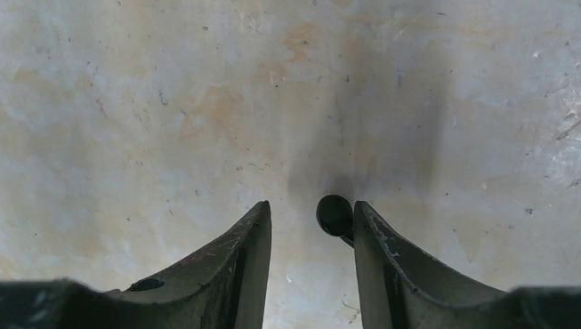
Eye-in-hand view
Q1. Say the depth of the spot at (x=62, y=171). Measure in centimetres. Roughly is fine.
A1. 22 centimetres

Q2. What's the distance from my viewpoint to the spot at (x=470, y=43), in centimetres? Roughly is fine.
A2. 12 centimetres

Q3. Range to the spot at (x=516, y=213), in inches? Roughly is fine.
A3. 5 inches

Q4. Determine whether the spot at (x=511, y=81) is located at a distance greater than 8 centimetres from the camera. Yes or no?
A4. yes

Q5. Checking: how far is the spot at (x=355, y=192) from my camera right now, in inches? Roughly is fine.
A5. 6 inches

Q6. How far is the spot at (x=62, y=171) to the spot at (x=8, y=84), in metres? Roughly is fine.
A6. 0.05 metres

